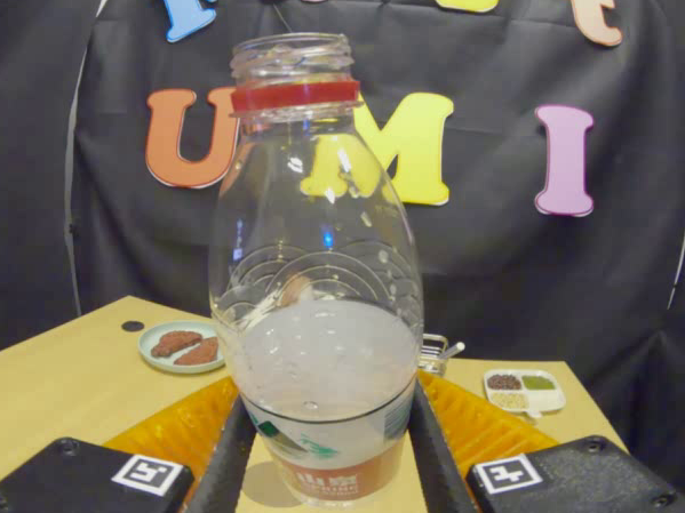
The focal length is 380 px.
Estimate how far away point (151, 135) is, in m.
1.010
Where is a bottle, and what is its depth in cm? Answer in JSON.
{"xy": [311, 254], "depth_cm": 8.8}
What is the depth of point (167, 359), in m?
0.655
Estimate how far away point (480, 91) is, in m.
0.819
